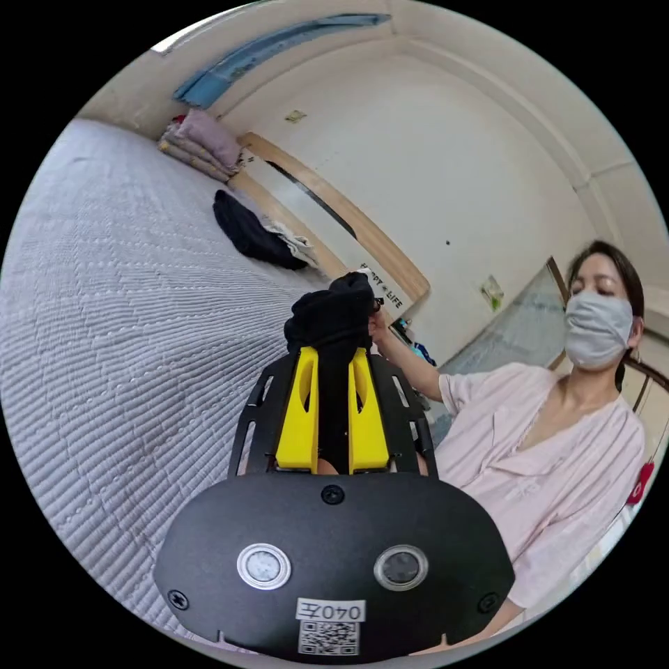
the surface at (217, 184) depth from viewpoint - 3.6 ft.
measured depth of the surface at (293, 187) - 4.3 ft.
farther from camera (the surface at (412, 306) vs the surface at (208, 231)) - The surface at (412, 306).
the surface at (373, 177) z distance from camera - 4.0 ft.
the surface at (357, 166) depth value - 4.0 ft.
